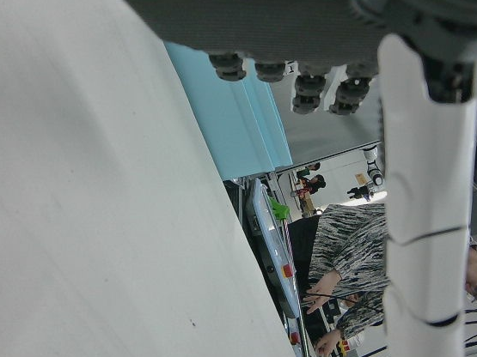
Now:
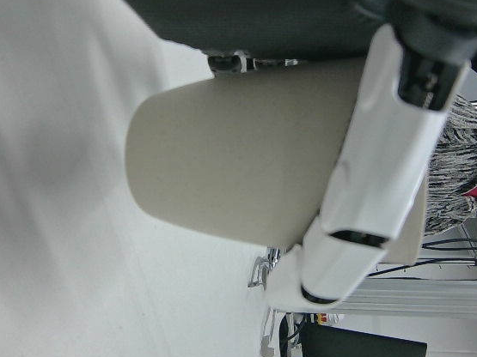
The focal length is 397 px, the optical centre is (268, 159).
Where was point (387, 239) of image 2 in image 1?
on the gripper
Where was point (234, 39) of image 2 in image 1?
on the gripper
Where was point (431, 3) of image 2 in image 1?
on the gripper
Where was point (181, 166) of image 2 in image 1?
out of view
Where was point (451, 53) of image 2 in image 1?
on the gripper
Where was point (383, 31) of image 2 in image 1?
on the gripper
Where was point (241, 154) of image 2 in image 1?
out of view
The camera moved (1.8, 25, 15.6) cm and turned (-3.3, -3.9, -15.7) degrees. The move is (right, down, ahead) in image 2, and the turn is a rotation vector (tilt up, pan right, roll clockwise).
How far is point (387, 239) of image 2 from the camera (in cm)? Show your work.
Same point in image 1: it moves with the camera, so can't triangulate
Estimated depth ≈ 9.4 cm
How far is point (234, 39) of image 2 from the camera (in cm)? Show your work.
Same point in image 1: it moves with the camera, so can't triangulate
Estimated depth ≈ 10.6 cm
